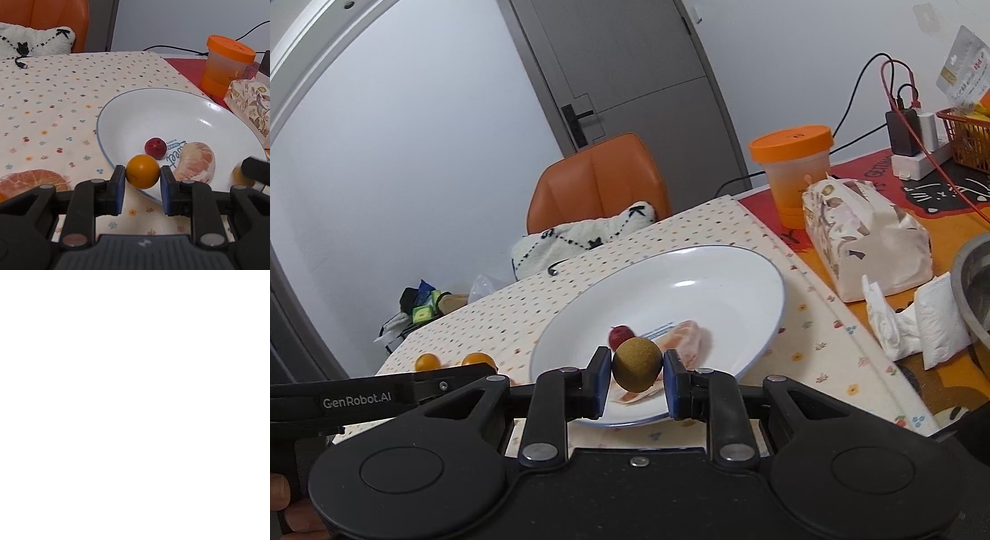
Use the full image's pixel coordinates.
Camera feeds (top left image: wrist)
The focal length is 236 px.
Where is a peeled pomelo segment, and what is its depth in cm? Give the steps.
Location: (197, 161)
Edge pixels: (179, 160), (215, 163)
Size in the image = sqrt((215 - 179)^2 + (163 - 160)^2) = 36 px
Actual size: about 3.9 cm
Depth = focal length * actual size / size in the image = 236 * 3.9 / 36 = 25.6 cm
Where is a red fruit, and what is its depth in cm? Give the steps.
Location: (155, 148)
Edge pixels: (145, 142), (165, 153)
Size in the image = sqrt((165 - 145)^2 + (153 - 142)^2) = 23 px
Actual size: about 2.5 cm
Depth = focal length * actual size / size in the image = 236 * 2.5 / 23 = 25.7 cm
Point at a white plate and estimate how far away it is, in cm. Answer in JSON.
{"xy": [178, 107], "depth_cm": 32.2}
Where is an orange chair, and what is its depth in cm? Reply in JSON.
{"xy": [32, 9], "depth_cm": 71.7}
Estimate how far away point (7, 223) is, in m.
0.060
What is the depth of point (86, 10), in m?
0.696
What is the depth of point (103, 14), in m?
1.585
